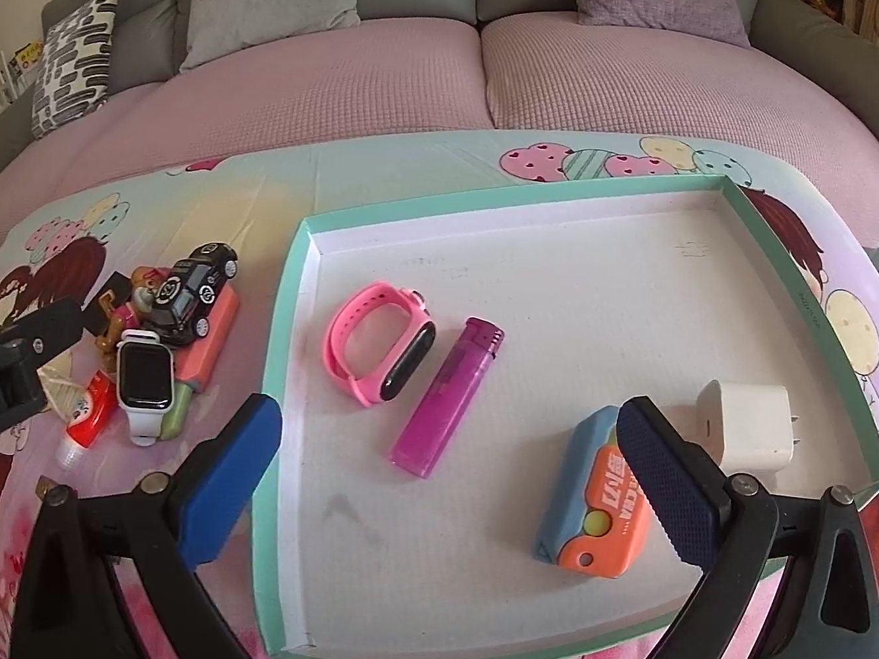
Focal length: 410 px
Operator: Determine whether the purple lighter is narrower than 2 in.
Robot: Yes.
